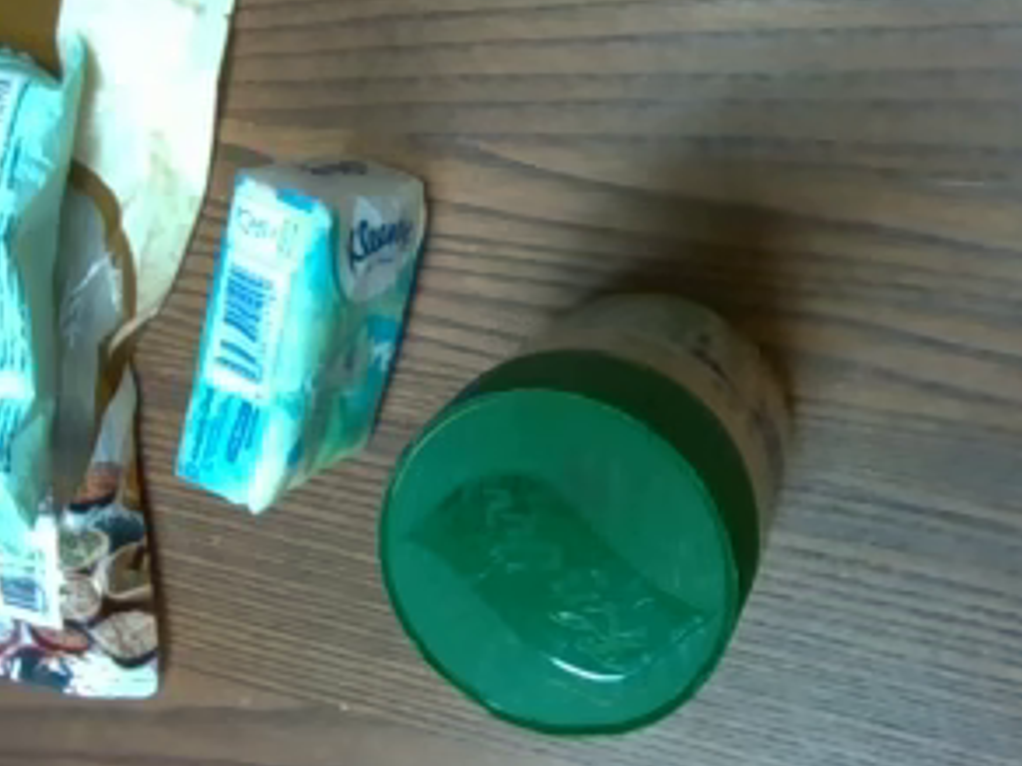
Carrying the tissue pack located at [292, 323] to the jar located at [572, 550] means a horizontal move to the right in the frame.
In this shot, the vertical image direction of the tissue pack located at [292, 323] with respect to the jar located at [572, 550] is up.
